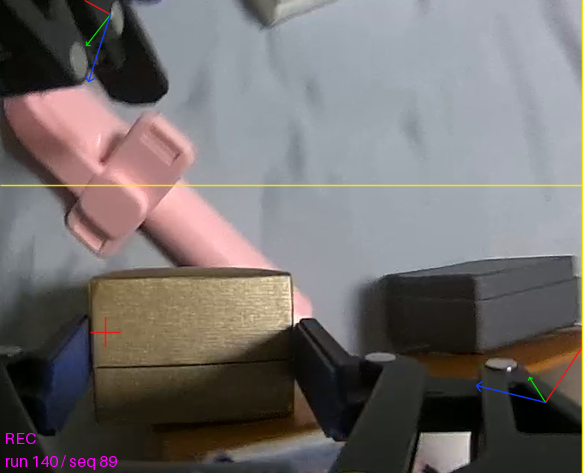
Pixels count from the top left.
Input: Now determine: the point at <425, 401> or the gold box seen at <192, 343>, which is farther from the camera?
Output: The gold box seen at <192, 343>.
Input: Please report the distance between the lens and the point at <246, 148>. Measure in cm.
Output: About 21.2 cm.
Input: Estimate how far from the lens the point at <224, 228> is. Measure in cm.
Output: About 19.8 cm.
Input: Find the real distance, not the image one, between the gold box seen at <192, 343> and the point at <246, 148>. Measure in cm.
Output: About 10.5 cm.
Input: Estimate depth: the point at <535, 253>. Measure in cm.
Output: About 28.0 cm.
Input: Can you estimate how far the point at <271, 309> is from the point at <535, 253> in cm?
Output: About 20.3 cm.
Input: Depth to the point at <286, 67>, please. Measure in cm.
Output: About 22.5 cm.
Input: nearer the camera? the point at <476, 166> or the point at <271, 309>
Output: The point at <271, 309>.
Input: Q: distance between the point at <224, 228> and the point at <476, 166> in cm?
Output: About 14.0 cm.
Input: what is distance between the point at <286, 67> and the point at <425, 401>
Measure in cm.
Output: About 16.8 cm.
